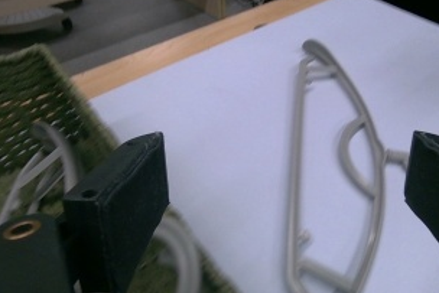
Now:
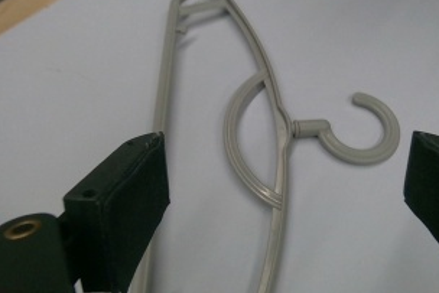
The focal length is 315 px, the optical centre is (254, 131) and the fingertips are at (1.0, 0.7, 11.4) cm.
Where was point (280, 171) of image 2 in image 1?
[377, 177]
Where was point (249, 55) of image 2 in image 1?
[352, 105]
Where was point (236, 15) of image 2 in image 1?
[342, 77]
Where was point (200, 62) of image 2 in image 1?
[318, 104]
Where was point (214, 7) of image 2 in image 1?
[325, 71]
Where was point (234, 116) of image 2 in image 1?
[345, 139]
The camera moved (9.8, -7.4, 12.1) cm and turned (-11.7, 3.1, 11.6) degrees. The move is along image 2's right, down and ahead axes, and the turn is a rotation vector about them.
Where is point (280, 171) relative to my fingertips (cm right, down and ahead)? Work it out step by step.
Same point in image 1: (377, 177)
Lens distortion: small
Corrected for the turn = (377, 177) rotated by (11.7, -3.1, -11.6) degrees = (358, 89)
Parallax in y = 89 - 171 = -82 px
Pixels from centre = 89 - 131 = -42 px
Depth = (focal length * move down - pixels from centre * move ahead) / parallax = (315 * (-7.4) - (-42) * 12.1) / (-82) = (-2331 - (-508.2)) / (-82) = -1822.8 / (-82) = 22.2 cm
Right of the camera = (x - centre x) * depth / focal length = (280 - 254) * 22.2 / 315 = 1.8 cm
Down from the camera = (y - centre y) * depth / focal length = (171 - 131) * 22.2 / 315 = 2.8 cm
Offset = (right, down, depth) - fingertips = (1.8, 2.8, 22.2) - (1.0, 0.7, 11.4) = (0.8, 2.1, 10.8) cm
Between the fingers? no
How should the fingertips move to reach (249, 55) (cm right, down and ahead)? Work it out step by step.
Same point in image 1: (352, 105)
Lens distortion: small
Corrected for the turn = (352, 105) rotated by (11.7, -3.1, -11.6) degrees = (324, 21)
Parallax in x = 324 - 249 = 75 px
Pixels from centre = 324 - 254 = 70 px
Depth = (focal length * move right - pixels from centre * move ahead) / parallax = (315 * 9.8 - 70 * 12.1) / 75 = (3087 - 847) / 75 = 2240 / 75 = 29.9 cm
Right of the camera = (x - centre x) * depth / focal length = (249 - 254) * 29.9 / 315 = -0.5 cm
Down from the camera = (y - centre y) * depth / focal length = (55 - 131) * 29.9 / 315 = -7.2 cm
Offset = (right, down, depth) - fingertips = (-0.5, -7.2, 29.9) - (1.0, 0.7, 11.4) = (-1.5, -7.9, 18.5) cm
Between the fingers? no
